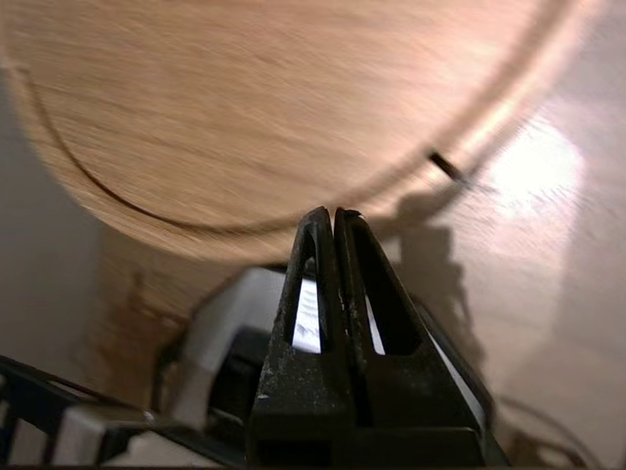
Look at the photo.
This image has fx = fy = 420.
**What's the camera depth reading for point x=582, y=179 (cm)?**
72.7 centimeters

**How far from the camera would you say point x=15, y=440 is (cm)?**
46.4 centimeters

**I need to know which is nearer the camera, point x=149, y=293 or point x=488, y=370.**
point x=488, y=370

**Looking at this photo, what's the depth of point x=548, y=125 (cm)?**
73.3 centimeters

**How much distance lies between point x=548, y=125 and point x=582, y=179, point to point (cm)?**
11.0 centimeters

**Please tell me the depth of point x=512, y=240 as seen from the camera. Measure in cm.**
78.1 centimeters

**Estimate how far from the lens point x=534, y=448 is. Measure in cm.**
76.6 centimeters

